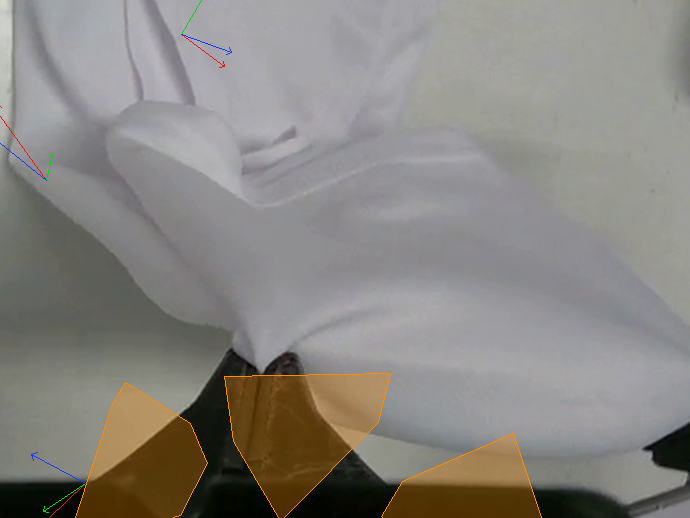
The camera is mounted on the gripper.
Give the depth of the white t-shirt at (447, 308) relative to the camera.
Depth: 185 mm.
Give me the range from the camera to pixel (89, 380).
About 327 mm.
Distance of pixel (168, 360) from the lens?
About 350 mm.
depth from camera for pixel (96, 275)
Maybe 318 mm.
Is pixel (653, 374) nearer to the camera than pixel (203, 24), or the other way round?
It's pixel (653, 374).
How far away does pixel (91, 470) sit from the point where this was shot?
Looks like 338 mm.
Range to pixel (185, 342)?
355 mm.
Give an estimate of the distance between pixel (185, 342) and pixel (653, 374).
It's about 222 mm.
